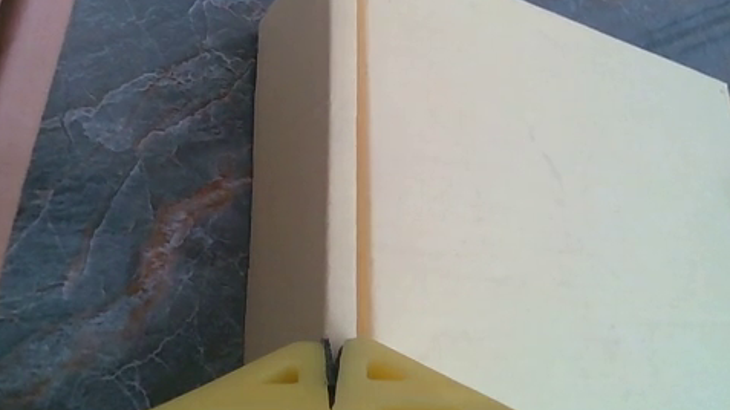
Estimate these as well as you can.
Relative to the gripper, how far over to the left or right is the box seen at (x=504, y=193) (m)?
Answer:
right: 0.037 m
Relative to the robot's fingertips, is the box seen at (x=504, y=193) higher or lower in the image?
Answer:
higher
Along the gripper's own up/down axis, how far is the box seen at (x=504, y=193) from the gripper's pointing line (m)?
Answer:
up: 0.009 m
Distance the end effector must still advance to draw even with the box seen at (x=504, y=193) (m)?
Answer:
0.042 m
